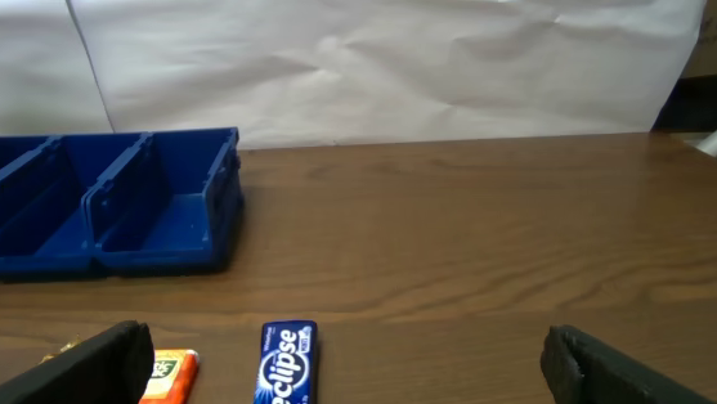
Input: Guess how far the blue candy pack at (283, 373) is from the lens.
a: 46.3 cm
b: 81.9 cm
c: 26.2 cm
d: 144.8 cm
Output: c
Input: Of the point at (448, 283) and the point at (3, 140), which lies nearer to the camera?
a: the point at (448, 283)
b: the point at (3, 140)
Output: a
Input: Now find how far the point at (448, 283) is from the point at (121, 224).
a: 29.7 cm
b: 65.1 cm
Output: a
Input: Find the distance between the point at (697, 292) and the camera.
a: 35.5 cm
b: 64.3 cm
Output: a
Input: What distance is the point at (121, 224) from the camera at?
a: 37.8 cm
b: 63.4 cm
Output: a
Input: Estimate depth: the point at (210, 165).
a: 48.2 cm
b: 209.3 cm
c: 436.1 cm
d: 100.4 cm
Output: a
